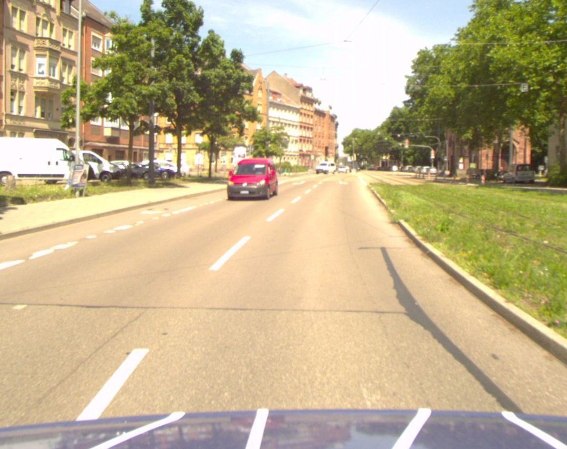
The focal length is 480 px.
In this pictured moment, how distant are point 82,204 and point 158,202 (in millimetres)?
3091

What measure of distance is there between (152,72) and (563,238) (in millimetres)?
19166

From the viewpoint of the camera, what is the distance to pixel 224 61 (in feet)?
98.3

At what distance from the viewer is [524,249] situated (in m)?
8.30

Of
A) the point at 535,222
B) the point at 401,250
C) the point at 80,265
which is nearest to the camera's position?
the point at 80,265

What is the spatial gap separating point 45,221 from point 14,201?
309 cm

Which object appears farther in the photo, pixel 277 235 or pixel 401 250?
pixel 277 235

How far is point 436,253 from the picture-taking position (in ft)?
26.9

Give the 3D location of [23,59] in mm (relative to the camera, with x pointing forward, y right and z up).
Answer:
(38709, -22344, 14035)

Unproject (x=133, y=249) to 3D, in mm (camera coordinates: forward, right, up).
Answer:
(9399, -2982, -476)

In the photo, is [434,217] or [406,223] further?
[434,217]

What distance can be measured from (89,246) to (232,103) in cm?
2686

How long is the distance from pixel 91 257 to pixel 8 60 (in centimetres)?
3673

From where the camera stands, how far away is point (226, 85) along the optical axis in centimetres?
2778

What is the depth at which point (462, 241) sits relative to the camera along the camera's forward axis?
878 cm

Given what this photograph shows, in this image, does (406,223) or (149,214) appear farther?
(149,214)

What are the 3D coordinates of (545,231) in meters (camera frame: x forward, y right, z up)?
(10.44, 5.49, -0.10)

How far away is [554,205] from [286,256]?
37.9 feet

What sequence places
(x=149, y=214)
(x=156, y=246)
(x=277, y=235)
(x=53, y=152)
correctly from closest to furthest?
(x=156, y=246)
(x=277, y=235)
(x=149, y=214)
(x=53, y=152)

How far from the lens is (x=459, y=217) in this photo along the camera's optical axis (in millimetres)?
12459

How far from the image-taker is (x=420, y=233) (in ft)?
31.9

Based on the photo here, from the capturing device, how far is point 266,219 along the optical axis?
1369 centimetres

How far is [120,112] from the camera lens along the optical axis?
20.5 metres
